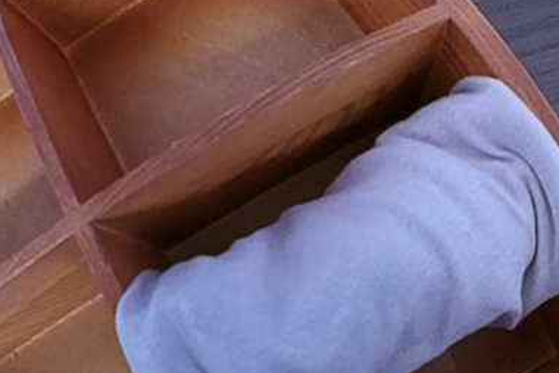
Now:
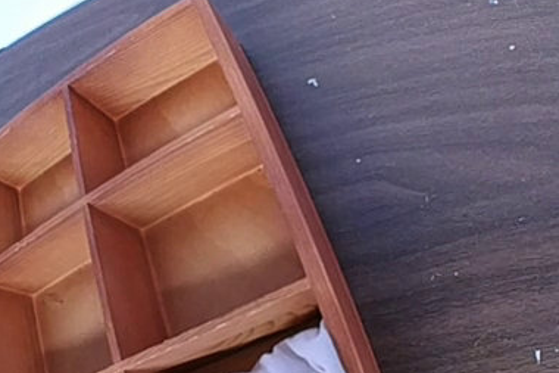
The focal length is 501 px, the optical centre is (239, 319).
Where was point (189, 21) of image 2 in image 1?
out of view
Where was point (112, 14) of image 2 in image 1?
out of view
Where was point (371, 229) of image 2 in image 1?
out of view
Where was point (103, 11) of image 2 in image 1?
out of view
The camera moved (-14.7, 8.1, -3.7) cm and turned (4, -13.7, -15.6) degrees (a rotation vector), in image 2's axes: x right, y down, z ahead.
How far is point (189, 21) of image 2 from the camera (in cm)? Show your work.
Match in image 1: out of view, so can't triangulate
Depth by eye ≈ 23.2 cm
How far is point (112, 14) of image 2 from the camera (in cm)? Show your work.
Match in image 1: out of view, so can't triangulate
Depth by eye ≈ 31.4 cm
